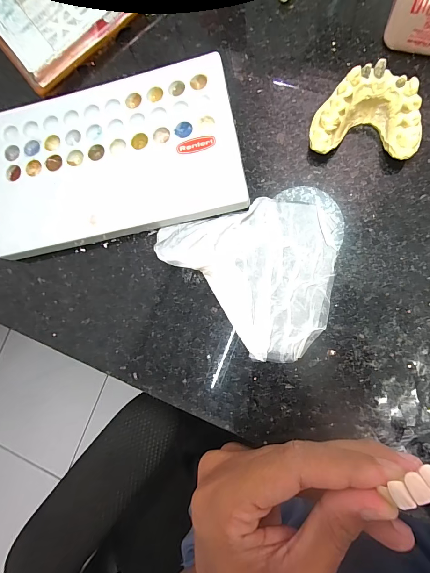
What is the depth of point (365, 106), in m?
0.141
